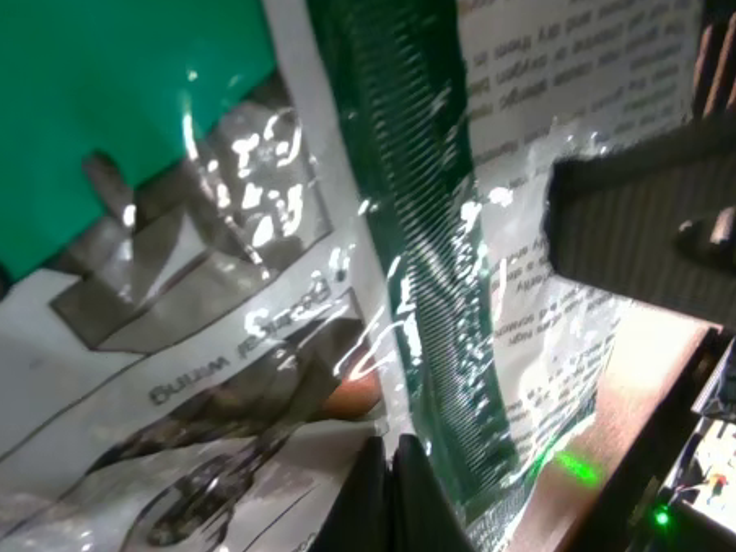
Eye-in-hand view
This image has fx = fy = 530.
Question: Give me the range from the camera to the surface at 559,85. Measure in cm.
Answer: Approximately 8.8 cm.

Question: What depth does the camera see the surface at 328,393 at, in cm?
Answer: Approximately 8.9 cm.

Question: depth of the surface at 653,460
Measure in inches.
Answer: Approximately 15.2 in.

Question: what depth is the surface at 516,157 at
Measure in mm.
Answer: Approximately 90 mm.

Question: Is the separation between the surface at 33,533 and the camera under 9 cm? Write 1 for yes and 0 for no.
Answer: 1

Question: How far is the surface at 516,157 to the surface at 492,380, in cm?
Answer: Approximately 5.0 cm.

